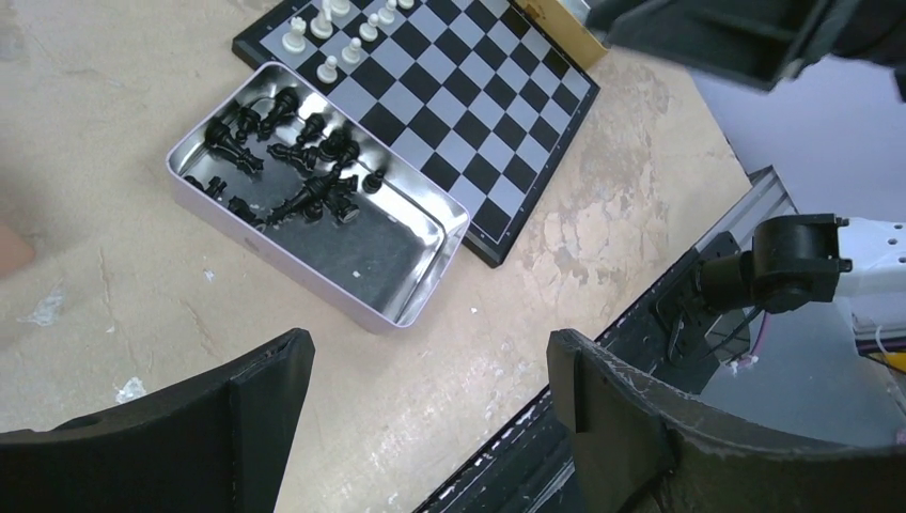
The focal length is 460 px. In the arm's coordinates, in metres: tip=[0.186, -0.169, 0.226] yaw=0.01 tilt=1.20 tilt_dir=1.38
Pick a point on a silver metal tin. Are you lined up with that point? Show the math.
Silver metal tin: at (369, 262)
Spot straight below the gripper: (311, 379)
Error right in the image ≈ 0.035 m
Error up in the image ≈ 0.093 m
Image right, in the arm's axes = (cos(yaw), sin(yaw)) = (cos(0.01), sin(0.01)) = (1.000, 0.010)
Image up, in the arm's axes = (-sin(yaw), cos(yaw)) = (-0.010, 1.000)
Move = error right * image right + error up * image up = 0.035 * (1.000, 0.010) + 0.093 * (-0.010, 1.000) = (0.034, 0.093) m
Target = tip + move = (0.186, -0.169) + (0.034, 0.093) = (0.220, -0.076) m
Distance to move = sqrt(0.034^2 + 0.093^2) = 0.099 m
Lined up (within 0.02 m)? 0.099 >= 0.02, so no
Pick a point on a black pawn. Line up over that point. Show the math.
Black pawn: at (284, 107)
Spot straight below the gripper: (311, 379)
Error right in the image ≈ -0.046 m
Error up in the image ≈ 0.199 m
Image right, in the arm's axes = (cos(yaw), sin(yaw)) = (cos(0.01), sin(0.01)) = (1.000, 0.010)
Image up, in the arm's axes = (-sin(yaw), cos(yaw)) = (-0.010, 1.000)
Move = error right * image right + error up * image up = -0.046 * (1.000, 0.010) + 0.199 * (-0.010, 1.000) = (-0.048, 0.199) m
Target = tip + move = (0.186, -0.169) + (-0.048, 0.199) = (0.138, 0.030) m
Distance to move = sqrt((-0.048)^2 + 0.199^2) = 0.205 m
Lined up before moving (within 0.02 m)? 0.205 >= 0.02, so no
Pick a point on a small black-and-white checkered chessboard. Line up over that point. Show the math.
Small black-and-white checkered chessboard: at (464, 90)
Spot straight below the gripper: (311, 379)
Error right in the image ≈ 0.111 m
Error up in the image ≈ 0.274 m
Image right, in the arm's axes = (cos(yaw), sin(yaw)) = (cos(0.01), sin(0.01)) = (1.000, 0.010)
Image up, in the arm's axes = (-sin(yaw), cos(yaw)) = (-0.010, 1.000)
Move = error right * image right + error up * image up = 0.111 * (1.000, 0.010) + 0.274 * (-0.010, 1.000) = (0.108, 0.275) m
Target = tip + move = (0.186, -0.169) + (0.108, 0.275) = (0.294, 0.106) m
Distance to move = sqrt(0.108^2 + 0.275^2) = 0.295 m
Lined up before moving (within 0.02 m)? 0.295 >= 0.02, so no
